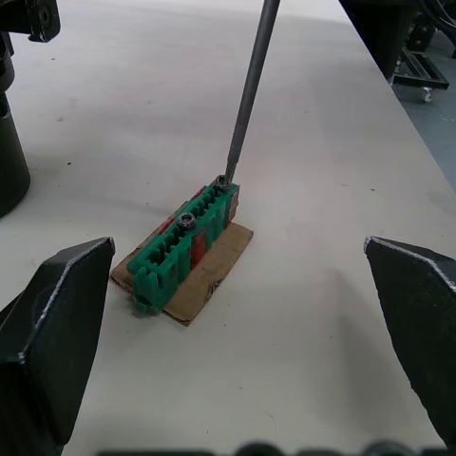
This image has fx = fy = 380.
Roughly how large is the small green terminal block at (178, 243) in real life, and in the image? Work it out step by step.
Real size: about 4.4 cm
Edges: (135, 300), (222, 186)
Size in pixels = sqrt((222 - 135)^2 + (300 - 186)^2) = 143 px
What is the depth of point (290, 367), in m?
0.093
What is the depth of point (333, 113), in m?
0.199
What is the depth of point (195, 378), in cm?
9.0
